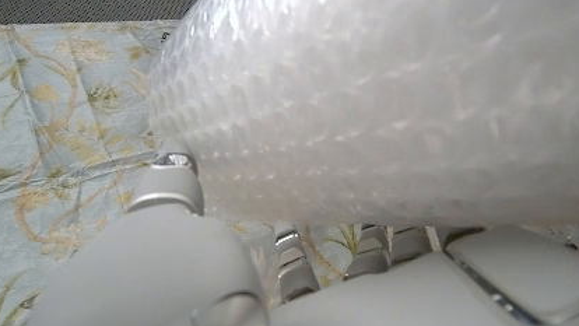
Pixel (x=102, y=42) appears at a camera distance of 567 millimetres.
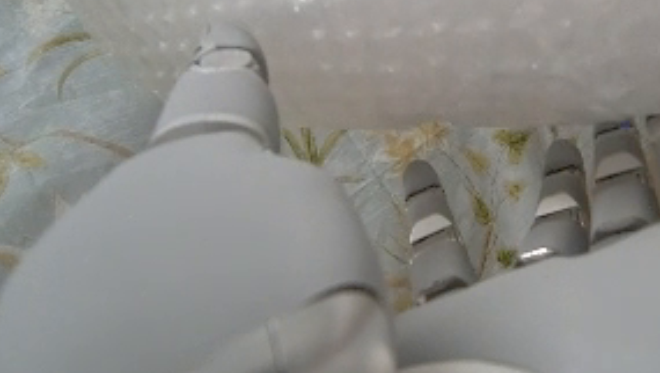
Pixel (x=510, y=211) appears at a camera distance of 564 millimetres.
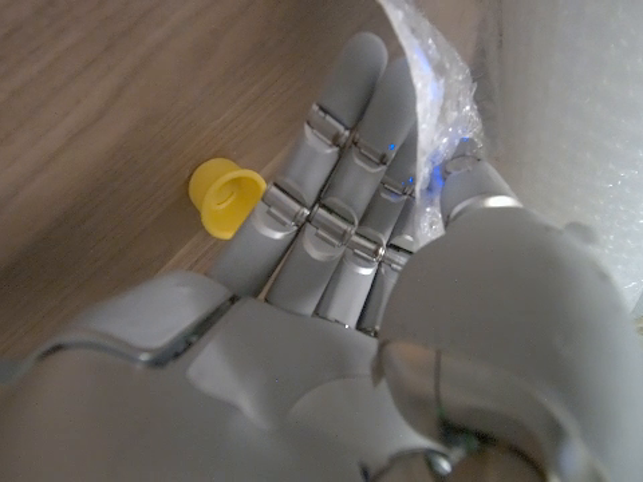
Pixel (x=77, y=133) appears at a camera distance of 183 millimetres.
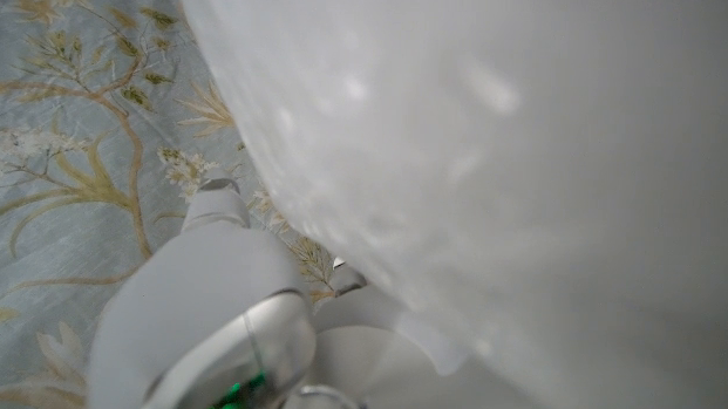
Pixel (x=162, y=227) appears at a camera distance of 343 millimetres.
